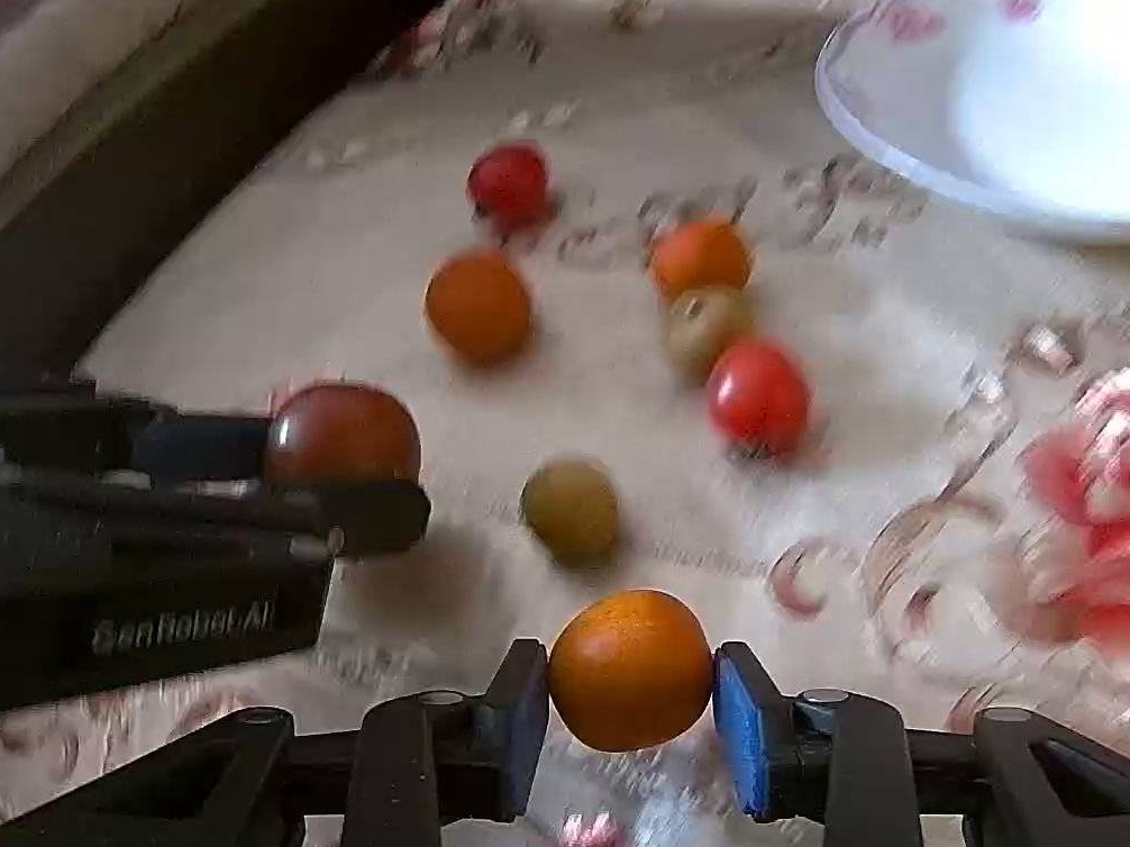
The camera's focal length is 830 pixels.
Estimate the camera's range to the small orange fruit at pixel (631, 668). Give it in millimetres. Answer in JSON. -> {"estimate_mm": 134}
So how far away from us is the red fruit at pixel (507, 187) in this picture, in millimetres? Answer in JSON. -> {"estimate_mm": 296}
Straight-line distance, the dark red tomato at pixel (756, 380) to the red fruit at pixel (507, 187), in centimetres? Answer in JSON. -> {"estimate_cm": 14.1}
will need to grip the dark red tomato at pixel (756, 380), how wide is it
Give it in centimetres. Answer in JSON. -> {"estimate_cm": 2.8}
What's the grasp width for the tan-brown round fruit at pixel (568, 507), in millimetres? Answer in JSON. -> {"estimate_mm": 25}
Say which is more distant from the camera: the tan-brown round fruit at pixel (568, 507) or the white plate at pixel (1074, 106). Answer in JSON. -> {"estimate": "white plate"}
